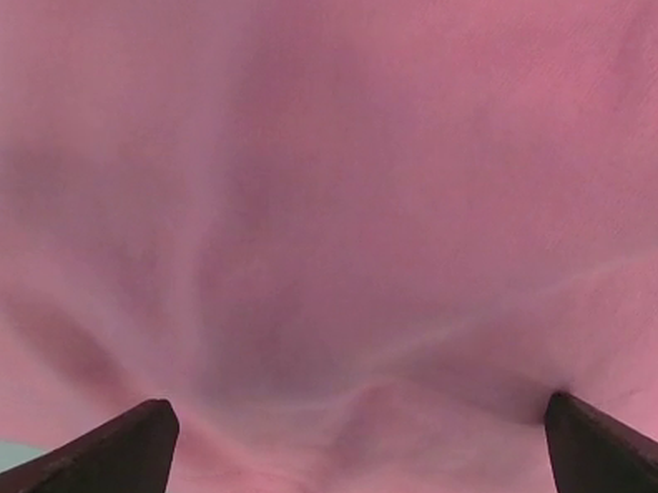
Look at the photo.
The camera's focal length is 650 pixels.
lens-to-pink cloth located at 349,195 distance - 12.1cm.
